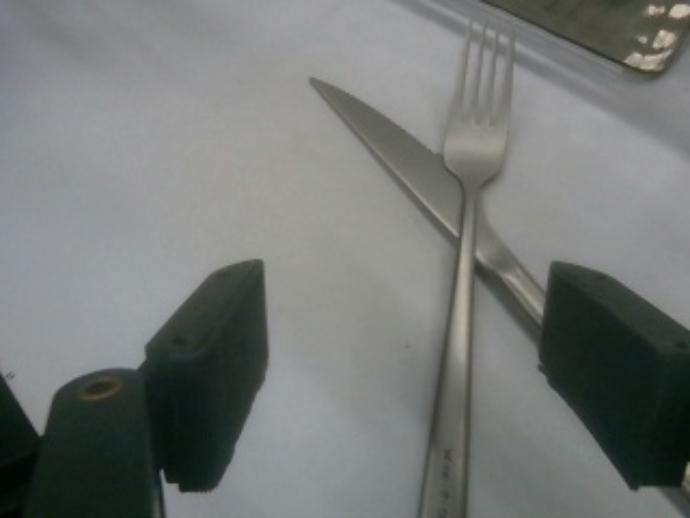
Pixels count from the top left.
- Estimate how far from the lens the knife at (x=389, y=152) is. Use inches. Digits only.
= 7.4
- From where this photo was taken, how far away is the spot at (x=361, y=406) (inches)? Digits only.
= 5.8
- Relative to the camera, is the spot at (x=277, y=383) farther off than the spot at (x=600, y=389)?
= yep
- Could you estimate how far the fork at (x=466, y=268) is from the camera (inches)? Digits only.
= 6.3
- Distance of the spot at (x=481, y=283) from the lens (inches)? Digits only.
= 6.3
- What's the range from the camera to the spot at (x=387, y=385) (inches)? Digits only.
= 5.8
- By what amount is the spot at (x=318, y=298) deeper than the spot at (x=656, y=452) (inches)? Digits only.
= 3.9
